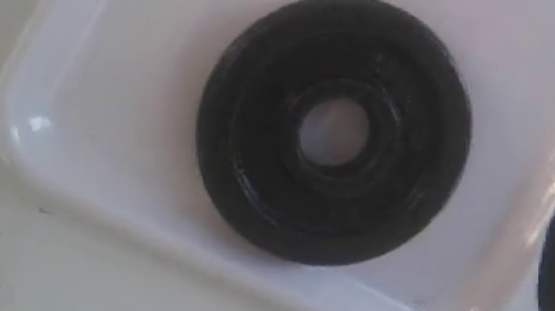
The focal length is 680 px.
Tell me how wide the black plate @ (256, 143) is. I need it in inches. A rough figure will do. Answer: 4 inches
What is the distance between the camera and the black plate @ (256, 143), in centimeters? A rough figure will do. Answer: 23 centimeters
